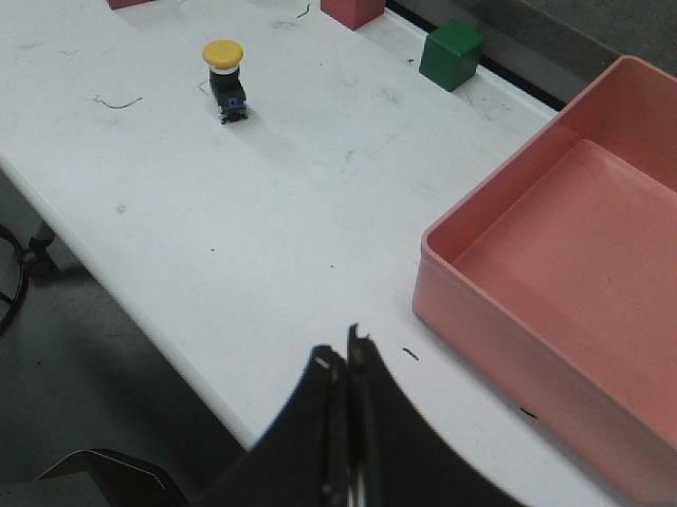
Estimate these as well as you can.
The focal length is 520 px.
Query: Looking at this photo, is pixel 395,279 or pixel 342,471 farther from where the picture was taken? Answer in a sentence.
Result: Pixel 395,279 is further.
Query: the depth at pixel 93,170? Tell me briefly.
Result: 50.2 cm, roughly.
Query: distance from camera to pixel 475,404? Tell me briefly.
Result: Looks like 40.5 cm.
